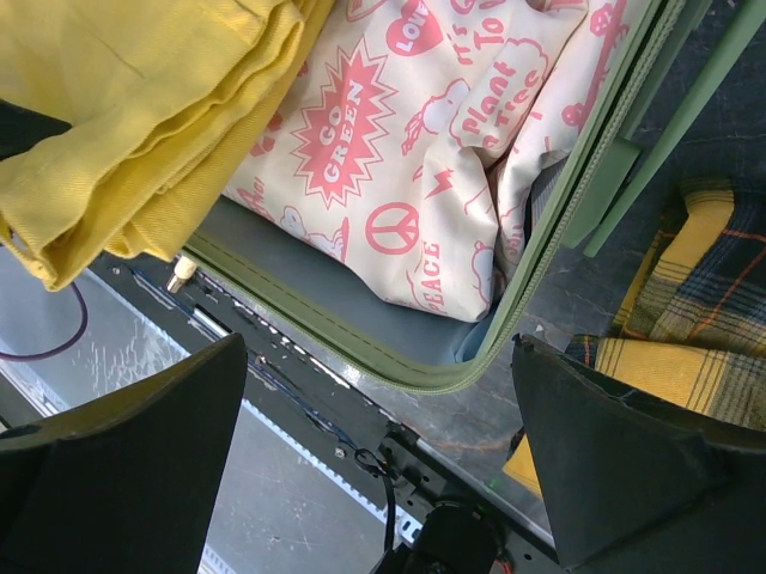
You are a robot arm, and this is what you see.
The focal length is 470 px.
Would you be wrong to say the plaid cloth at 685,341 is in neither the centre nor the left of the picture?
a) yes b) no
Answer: b
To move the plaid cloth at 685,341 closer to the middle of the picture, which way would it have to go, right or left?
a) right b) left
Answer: b
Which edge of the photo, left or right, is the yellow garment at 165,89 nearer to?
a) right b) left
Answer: b
